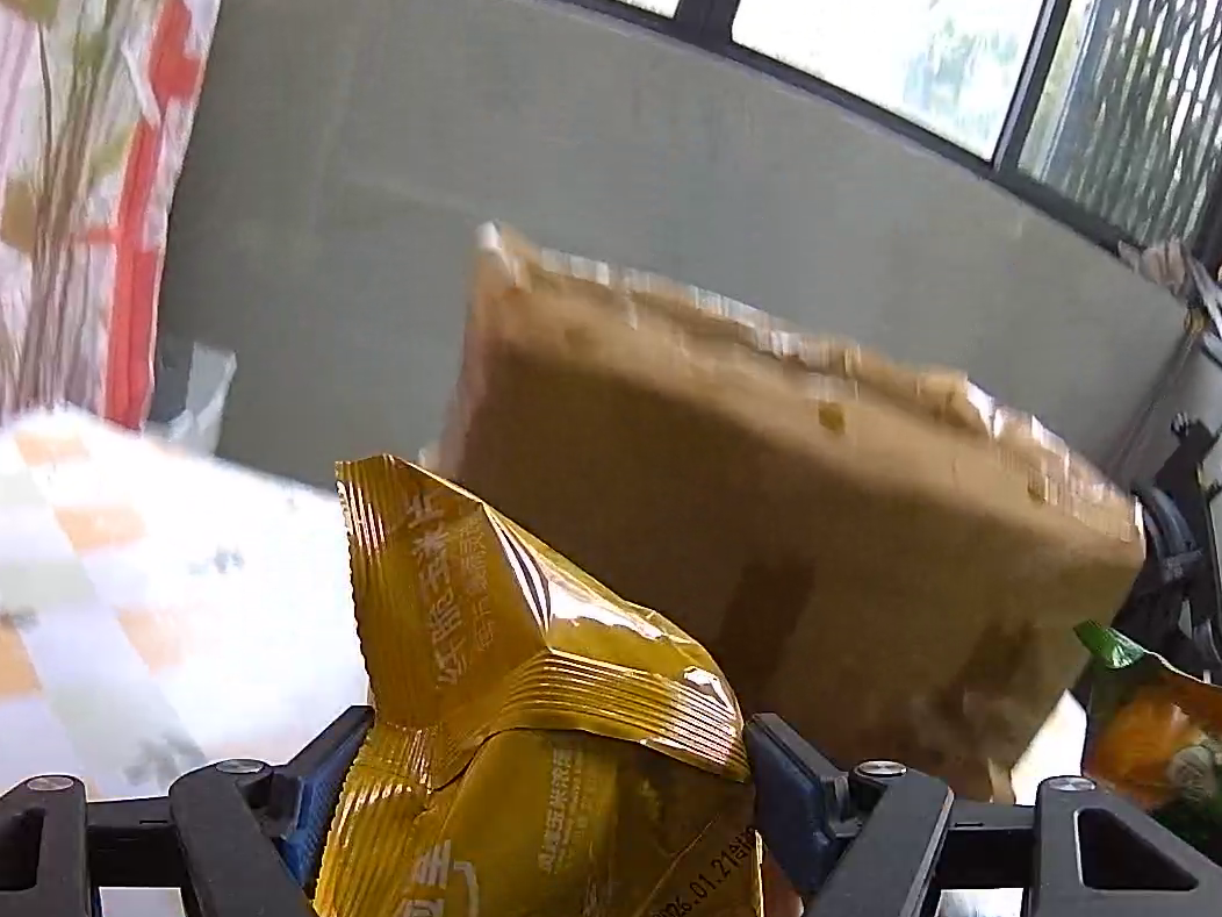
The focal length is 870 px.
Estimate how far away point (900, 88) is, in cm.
154.3
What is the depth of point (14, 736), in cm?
31.3
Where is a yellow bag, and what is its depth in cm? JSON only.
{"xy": [543, 782], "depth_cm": 11.3}
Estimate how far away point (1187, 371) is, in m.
1.657
